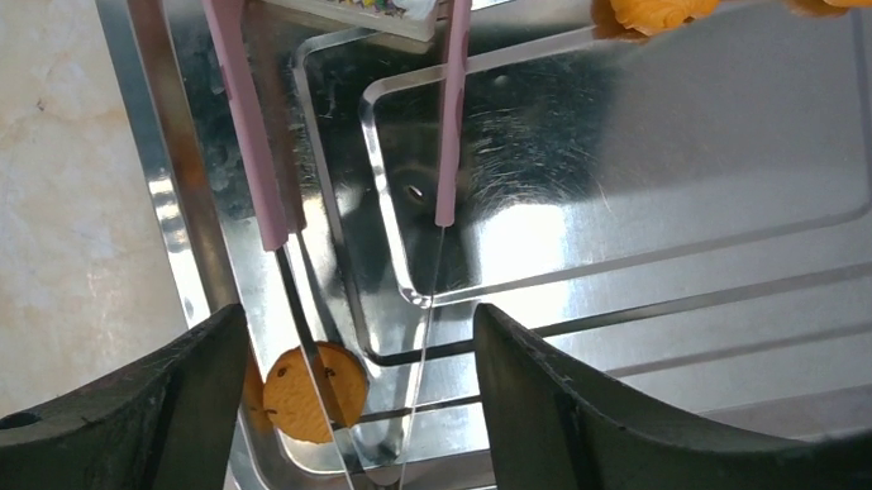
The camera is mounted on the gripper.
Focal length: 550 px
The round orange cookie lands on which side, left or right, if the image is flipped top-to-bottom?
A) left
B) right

A

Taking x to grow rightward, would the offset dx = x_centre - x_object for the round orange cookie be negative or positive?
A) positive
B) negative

A

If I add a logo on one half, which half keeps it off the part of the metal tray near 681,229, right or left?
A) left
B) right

A

